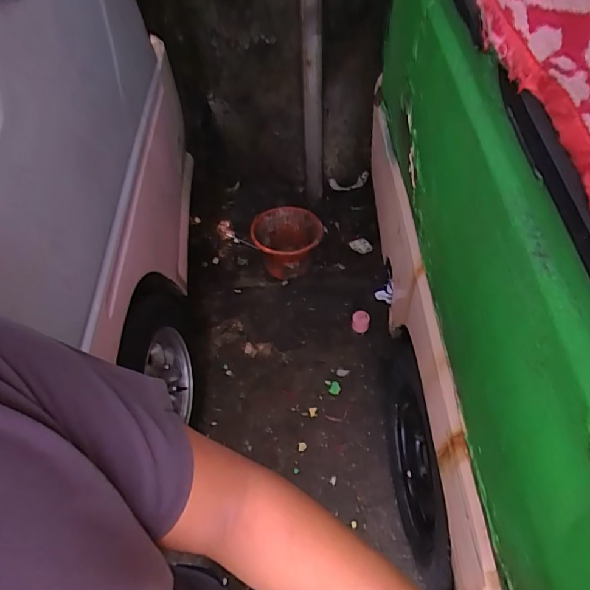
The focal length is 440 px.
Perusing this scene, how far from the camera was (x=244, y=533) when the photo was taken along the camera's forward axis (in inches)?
13.53

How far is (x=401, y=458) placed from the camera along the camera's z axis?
1202 mm

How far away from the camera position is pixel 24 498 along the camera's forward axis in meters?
0.186

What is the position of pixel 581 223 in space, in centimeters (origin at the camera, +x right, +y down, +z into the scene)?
(22.5, -5.6, 34.5)

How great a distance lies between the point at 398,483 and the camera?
1.226 metres

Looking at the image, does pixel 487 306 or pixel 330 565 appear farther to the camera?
pixel 487 306

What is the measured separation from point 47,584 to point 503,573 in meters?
0.523

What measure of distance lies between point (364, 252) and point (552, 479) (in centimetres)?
139.6

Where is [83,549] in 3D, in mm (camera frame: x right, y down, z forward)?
(-96, 115, 199)

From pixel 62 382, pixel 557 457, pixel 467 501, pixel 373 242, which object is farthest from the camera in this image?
pixel 373 242

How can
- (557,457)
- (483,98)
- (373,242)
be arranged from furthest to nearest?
(373,242)
(483,98)
(557,457)

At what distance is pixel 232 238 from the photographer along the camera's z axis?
1862mm

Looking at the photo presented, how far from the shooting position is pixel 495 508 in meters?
0.528

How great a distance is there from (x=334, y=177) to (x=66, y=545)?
1.781 meters

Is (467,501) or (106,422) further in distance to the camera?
(467,501)

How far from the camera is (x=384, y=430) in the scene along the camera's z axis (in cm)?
134.9

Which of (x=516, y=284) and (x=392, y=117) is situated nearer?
(x=516, y=284)

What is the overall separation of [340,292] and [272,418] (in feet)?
1.824

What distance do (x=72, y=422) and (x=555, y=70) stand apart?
0.455 meters

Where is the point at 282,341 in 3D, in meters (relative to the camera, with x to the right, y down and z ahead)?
(-0.044, 0.164, 1.552)

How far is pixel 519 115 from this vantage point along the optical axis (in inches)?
16.37

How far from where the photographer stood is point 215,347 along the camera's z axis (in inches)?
61.30

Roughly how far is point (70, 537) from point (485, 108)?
0.543 metres
